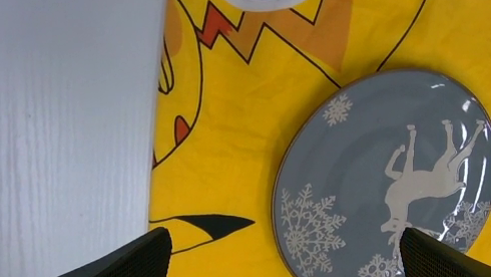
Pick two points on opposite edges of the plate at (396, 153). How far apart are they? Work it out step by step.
Real size ≈ 20.9 cm
Edge pixels: (284, 262), (483, 108)
Size in pixels = √((483 - 284)² + (262 - 108)²) = 252 px
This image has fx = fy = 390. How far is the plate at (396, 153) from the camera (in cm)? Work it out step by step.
Depth = focal length · real size / size in pixels = 390 · 20.9 / 252 = 32.3 cm
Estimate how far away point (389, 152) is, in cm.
32.9
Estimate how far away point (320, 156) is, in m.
0.308
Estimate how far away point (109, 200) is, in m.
0.283
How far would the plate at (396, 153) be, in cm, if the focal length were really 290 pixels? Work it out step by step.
Depth = focal length · real size / size in pixels = 290 · 20.9 / 252 = 24.1 cm
